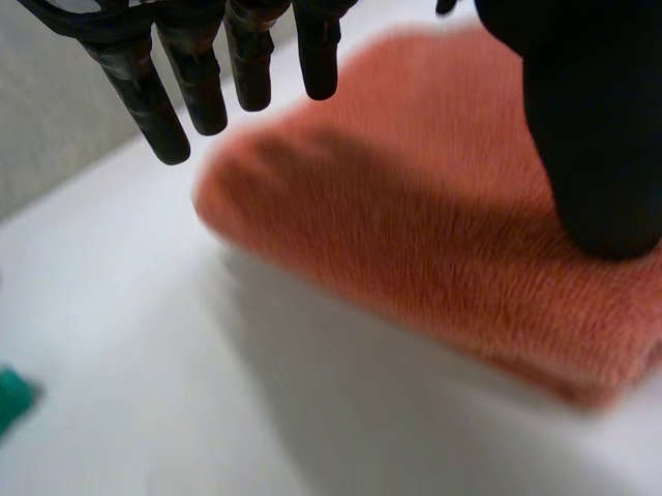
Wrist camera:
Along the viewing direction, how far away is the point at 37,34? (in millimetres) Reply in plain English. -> 477 mm.
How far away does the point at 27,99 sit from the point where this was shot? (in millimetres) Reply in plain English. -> It's roughly 492 mm from the lens.
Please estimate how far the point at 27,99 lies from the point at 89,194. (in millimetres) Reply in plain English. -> My estimate is 164 mm.
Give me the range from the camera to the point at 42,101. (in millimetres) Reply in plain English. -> It's roughly 502 mm from the lens.
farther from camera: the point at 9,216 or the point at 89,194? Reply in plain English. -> That would be the point at 9,216.
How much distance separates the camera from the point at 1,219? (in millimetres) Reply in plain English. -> 520 mm.
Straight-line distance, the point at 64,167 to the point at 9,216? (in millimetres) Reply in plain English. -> Just about 91 mm.
